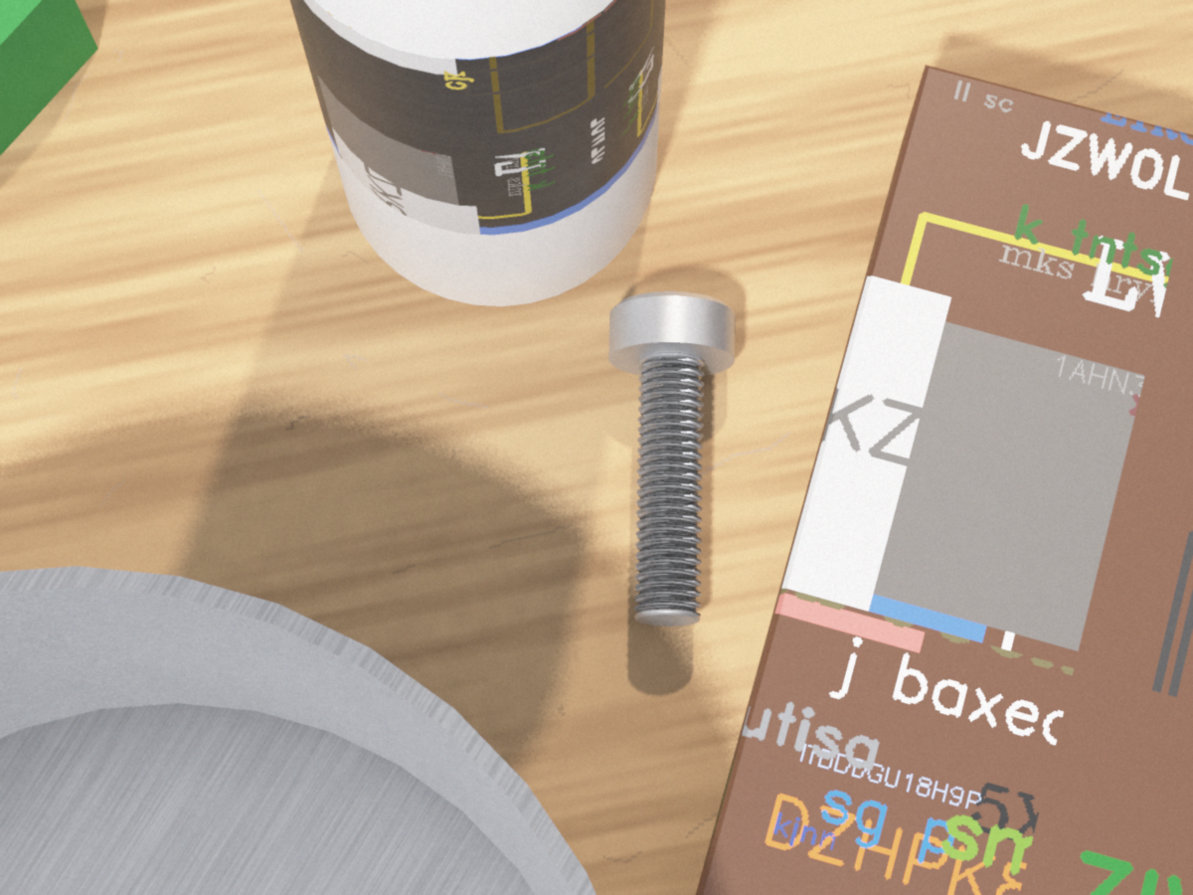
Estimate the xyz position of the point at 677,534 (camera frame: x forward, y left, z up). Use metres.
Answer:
(0.445, -0.014, -0.015)

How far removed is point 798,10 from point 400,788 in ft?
0.548

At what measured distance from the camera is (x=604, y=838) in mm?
448

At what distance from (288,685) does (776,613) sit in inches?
3.19

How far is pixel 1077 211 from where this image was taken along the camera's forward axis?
43.7cm

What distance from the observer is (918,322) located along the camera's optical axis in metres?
0.432

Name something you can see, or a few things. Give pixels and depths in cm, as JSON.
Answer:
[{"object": "bolt", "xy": [670, 437], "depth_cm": 45.0}]

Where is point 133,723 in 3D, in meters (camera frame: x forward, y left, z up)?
(0.449, 0.082, -0.049)

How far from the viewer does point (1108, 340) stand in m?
0.431

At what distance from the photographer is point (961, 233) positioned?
43.6 cm

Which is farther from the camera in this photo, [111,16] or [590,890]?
[111,16]

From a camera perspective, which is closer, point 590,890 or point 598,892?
point 590,890

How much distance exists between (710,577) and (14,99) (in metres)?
0.156

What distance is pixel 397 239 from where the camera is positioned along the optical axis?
0.453 metres

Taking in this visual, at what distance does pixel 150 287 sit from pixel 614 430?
91mm

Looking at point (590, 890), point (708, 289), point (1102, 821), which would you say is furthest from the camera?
point (708, 289)

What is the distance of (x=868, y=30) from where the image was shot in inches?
19.15

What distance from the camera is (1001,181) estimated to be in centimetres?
43.8
